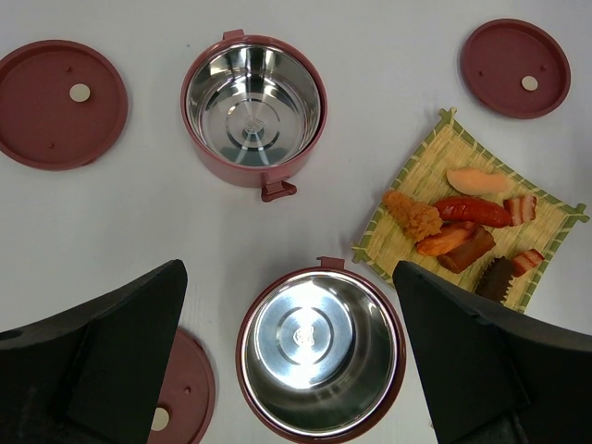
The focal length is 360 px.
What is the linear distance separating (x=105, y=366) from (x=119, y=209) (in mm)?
332

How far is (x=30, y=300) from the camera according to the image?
357 mm

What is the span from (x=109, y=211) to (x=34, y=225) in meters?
0.075

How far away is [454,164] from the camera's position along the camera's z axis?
435 millimetres

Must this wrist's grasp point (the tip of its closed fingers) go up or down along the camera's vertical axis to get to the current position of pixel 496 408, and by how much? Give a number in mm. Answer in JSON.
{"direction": "down", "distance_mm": 21}

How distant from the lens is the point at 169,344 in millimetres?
132

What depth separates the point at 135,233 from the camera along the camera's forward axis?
0.381m

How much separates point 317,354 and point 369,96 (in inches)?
12.17

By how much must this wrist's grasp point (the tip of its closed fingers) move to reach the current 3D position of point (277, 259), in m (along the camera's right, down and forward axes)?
(-0.020, 0.018, 0.248)

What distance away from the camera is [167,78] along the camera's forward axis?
0.413 meters

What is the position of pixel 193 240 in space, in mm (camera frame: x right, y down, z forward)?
(-112, 16, 388)

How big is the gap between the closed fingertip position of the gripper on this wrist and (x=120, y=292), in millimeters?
66

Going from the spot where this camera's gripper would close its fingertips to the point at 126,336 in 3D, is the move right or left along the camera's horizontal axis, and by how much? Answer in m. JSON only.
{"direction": "left", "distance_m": 0.045}

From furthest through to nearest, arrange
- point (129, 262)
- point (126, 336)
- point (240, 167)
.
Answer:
point (129, 262) > point (240, 167) > point (126, 336)

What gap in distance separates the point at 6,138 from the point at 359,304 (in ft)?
1.324

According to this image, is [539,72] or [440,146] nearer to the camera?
[440,146]

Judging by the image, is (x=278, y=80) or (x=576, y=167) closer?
(x=278, y=80)

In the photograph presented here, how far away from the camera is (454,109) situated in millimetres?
421

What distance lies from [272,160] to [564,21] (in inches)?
18.27

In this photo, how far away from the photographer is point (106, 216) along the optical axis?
0.380m

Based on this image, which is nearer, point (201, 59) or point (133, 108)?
point (201, 59)

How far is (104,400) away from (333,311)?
1.038ft

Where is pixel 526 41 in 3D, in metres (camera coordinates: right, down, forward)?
(0.309, -0.248, 0.479)

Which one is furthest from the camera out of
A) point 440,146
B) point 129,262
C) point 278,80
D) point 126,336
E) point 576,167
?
point 576,167

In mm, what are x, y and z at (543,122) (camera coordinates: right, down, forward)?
(324, -136, 470)

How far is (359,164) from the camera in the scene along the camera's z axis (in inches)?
16.82

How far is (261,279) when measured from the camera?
15.41 inches
